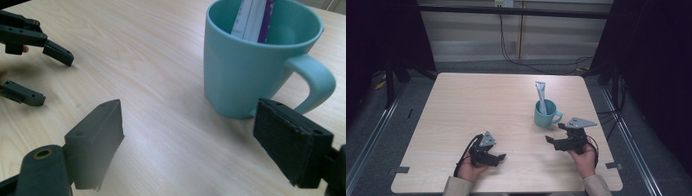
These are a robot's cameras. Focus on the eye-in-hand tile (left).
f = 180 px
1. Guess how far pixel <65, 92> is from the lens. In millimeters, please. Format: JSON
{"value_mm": 238}
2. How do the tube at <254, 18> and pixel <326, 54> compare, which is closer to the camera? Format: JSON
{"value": "tube at <254, 18>"}
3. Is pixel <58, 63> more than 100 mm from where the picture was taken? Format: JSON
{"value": true}
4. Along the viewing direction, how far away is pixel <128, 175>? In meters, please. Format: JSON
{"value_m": 0.166}
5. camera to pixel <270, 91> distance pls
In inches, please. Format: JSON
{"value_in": 6.1}
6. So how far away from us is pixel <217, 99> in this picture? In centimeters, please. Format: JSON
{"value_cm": 18.6}
